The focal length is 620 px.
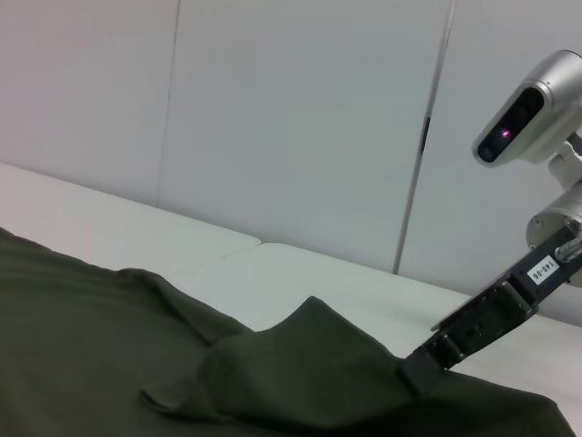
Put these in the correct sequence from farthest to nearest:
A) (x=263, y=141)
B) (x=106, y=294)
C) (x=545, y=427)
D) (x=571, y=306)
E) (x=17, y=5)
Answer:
(x=17, y=5) → (x=263, y=141) → (x=571, y=306) → (x=106, y=294) → (x=545, y=427)

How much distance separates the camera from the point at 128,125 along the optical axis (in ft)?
3.16

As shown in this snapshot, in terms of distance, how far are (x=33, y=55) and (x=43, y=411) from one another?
0.79 metres

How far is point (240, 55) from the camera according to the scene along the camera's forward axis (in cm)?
86.8

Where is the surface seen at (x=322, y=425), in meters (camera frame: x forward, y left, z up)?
(0.392, -0.020, -0.130)

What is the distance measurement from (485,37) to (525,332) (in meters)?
0.34

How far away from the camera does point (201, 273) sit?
26.84 inches

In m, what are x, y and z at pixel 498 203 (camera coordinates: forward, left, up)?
(0.758, -0.251, 0.018)

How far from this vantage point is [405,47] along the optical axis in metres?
0.77

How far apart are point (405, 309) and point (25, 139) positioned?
71.7cm

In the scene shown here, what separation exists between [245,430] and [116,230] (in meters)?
0.47

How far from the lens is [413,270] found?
0.81m

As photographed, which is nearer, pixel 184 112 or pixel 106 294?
pixel 106 294

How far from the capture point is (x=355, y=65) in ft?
2.63

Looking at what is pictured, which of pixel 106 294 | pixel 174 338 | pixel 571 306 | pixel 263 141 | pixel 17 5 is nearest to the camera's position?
pixel 174 338

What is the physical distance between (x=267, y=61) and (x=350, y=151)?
170mm

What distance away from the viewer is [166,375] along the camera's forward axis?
43.7 centimetres

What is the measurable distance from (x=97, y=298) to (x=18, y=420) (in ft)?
0.65

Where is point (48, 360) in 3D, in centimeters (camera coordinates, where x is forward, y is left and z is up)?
(43.1, 16.8, -9.9)

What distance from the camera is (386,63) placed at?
0.79 metres

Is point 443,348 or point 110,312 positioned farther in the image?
point 110,312

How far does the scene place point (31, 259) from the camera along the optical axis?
0.62 meters

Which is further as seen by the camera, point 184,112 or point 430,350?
point 184,112
